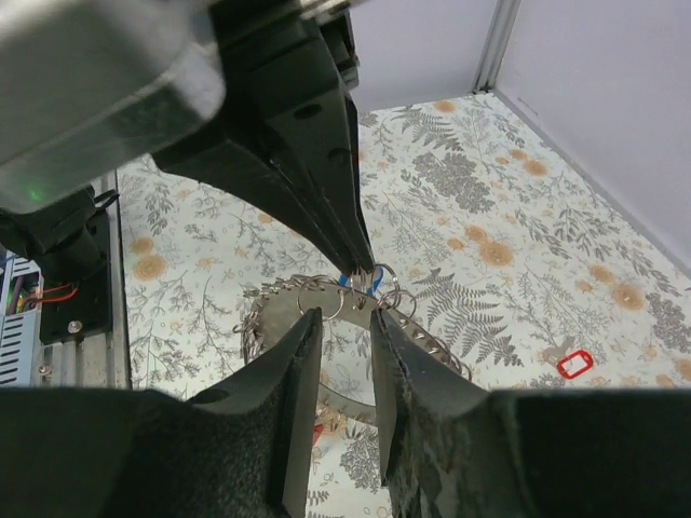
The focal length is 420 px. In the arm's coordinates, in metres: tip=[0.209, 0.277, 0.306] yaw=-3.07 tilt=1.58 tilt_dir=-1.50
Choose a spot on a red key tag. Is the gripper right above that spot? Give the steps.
Red key tag: pixel (579, 362)
Where the gripper would land: (333, 499)
Gap right in the image ≈ 0.276 m
Gap up in the image ≈ 0.141 m
Image right, in the arm's axes = (cos(yaw), sin(yaw)) = (cos(-3.07), sin(-3.07)) = (-0.997, -0.072)
Image up, in the arm's axes = (-sin(yaw), cos(yaw)) = (0.072, -0.997)
Move = gap right × image right + gap up × image up = 0.276 × (-0.997, -0.072) + 0.141 × (0.072, -0.997) = (-0.265, -0.160) m
Target = tip + move = (0.209, 0.277) + (-0.265, -0.160) = (-0.056, 0.117) m
Distance to move = √((-0.265)² + (-0.160)²) = 0.310 m
Lined up (within 0.02 m)? 0.310 ≥ 0.02, so no
